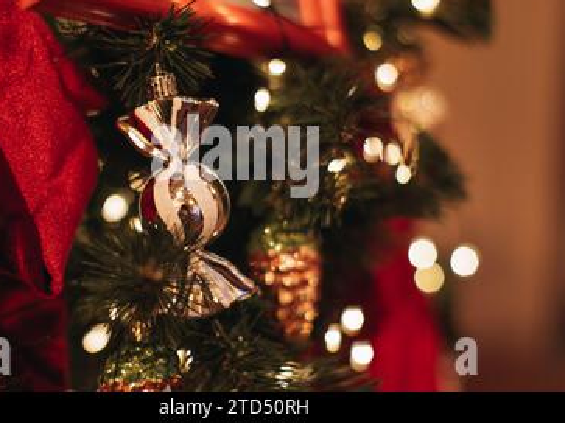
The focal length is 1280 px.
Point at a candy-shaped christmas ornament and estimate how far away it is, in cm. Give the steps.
Position in the image: (185, 188)
Opposite edges: (157, 67), (220, 310)
Size in the image = √((220 − 157)² + (310 − 67)²) = 251 px
True size ≈ 11.0 cm
Depth = focal length × true size / size in the image = 1280 × 11.0 / 251 = 56.1 cm
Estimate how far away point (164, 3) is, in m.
0.579
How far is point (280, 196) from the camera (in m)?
0.620
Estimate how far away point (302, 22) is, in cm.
68.3
